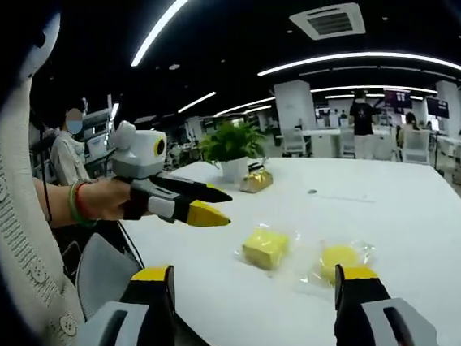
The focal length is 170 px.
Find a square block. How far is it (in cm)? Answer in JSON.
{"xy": [265, 246], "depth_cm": 34.9}
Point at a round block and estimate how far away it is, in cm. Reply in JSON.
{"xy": [338, 259], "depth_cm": 26.9}
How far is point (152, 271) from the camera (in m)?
0.085
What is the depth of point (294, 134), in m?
3.379
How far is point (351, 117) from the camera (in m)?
2.352
